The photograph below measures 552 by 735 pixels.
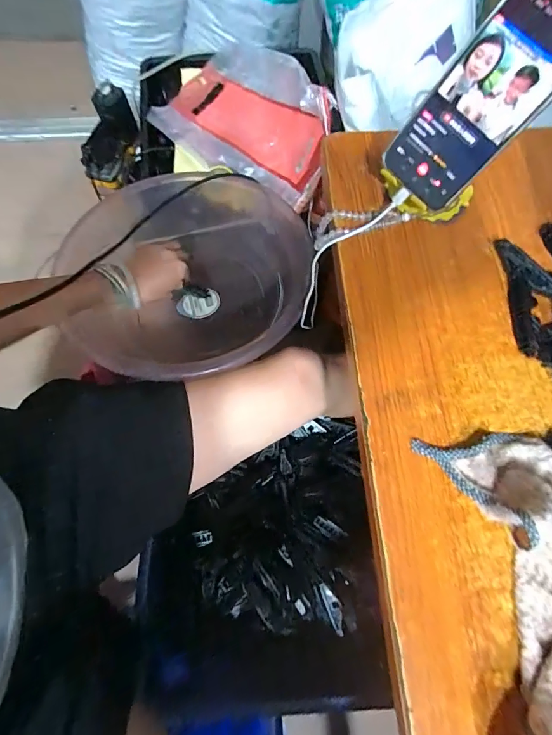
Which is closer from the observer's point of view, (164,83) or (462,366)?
(462,366)

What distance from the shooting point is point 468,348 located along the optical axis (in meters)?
0.336

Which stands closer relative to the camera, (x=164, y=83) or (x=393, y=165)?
(x=393, y=165)

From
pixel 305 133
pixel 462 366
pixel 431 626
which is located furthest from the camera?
pixel 305 133

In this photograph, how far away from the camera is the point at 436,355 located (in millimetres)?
334

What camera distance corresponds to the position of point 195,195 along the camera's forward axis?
69.6 centimetres

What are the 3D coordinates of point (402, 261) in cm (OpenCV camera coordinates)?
(12.6, -10.6, 36.0)

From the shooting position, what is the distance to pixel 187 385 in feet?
1.571

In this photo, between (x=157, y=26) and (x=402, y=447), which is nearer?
(x=402, y=447)

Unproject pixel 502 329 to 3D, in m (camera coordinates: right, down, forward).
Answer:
(0.213, -0.036, 0.342)

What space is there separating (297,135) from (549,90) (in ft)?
1.758

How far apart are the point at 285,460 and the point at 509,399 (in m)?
0.378

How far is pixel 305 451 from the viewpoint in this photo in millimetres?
640

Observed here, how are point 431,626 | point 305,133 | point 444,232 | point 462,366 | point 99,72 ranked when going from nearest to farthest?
point 431,626, point 462,366, point 444,232, point 305,133, point 99,72

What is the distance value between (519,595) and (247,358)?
342 mm

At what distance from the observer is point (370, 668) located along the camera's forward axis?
21.21 inches

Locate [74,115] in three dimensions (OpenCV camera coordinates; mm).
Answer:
(-630, -797, 1155)

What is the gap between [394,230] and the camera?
0.367 metres

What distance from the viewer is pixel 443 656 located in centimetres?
27.9

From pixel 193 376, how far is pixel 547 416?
1.220 feet

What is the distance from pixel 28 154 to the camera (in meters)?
1.140

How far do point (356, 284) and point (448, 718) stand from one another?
1.061 feet

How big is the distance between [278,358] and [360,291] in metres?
0.166
